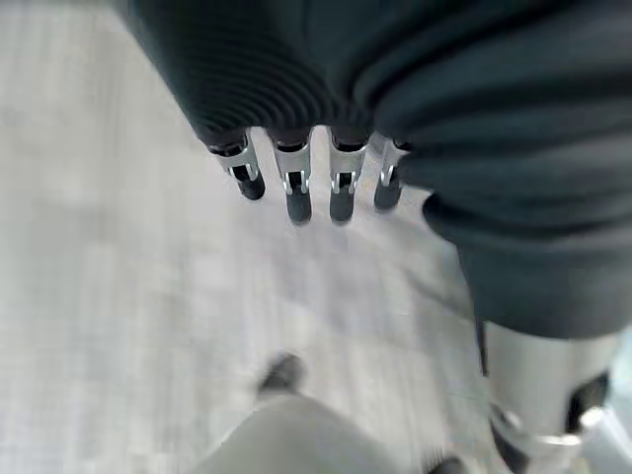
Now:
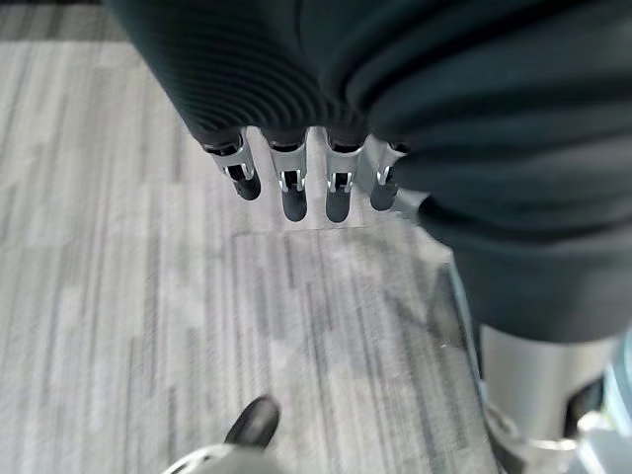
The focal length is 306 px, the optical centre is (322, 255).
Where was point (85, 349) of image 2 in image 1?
[128, 302]
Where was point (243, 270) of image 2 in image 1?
[271, 238]
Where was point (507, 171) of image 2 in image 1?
on the gripper
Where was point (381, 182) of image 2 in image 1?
on the gripper
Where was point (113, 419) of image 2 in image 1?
[153, 366]
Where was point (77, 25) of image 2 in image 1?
out of view
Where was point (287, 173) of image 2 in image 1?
on the gripper
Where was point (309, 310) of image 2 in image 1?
[332, 278]
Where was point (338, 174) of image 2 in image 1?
on the gripper
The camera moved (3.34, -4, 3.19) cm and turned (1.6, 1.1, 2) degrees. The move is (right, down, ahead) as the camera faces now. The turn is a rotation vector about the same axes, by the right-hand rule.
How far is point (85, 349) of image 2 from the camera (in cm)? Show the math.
In image 1: (128, 302)
Lens distortion: small
With the camera's turn undone = (128, 302) rotated by (-1.6, -1.1, -2) degrees = (121, 318)
Parallax in x = 121 − 85 = 36 px
Pixels from centre = 121 − 322 = -201 px
Depth = (focal length × move right − pixels from centre × move ahead) / parallax = (306 × 3.34 − (-201) × 3.19) / 36 = (1022.04 − (-641.19)) / 36 = 1663.23 / 36 = 46.2 cm
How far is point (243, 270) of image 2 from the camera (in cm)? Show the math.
In image 1: (271, 238)
Lens distortion: small
With the camera's turn undone = (271, 238) rotated by (-1.6, -1.1, -2) degrees = (265, 248)
Parallax in x = 265 − 243 = 22 px
Pixels from centre = 265 − 322 = -57 px
Depth = (focal length × move right − pixels from centre × move ahead) / parallax = (306 × 3.34 − (-57) × 3.19) / 22 = (1022.04 − (-181.83)) / 22 = 1203.87 / 22 = 54.7 cm
